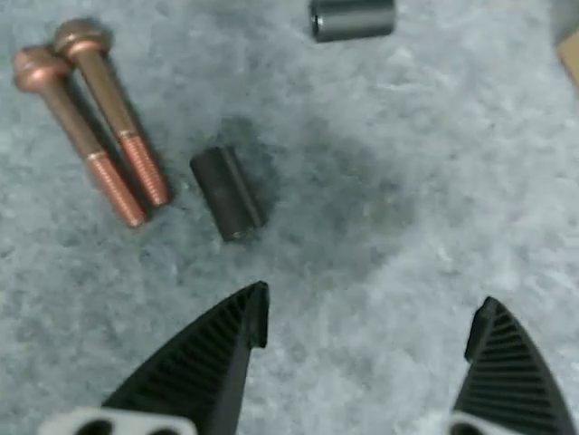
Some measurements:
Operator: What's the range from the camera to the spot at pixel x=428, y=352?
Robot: 0.164m
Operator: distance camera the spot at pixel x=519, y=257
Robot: 0.175m
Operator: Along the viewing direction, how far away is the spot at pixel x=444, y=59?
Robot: 0.182m
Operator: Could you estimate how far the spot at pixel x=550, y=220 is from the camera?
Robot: 0.179m
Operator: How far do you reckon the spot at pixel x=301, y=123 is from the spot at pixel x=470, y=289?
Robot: 0.098m
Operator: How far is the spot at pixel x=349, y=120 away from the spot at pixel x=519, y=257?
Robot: 0.093m
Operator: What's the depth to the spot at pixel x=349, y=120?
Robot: 0.171m
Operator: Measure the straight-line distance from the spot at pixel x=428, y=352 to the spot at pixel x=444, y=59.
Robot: 0.126m
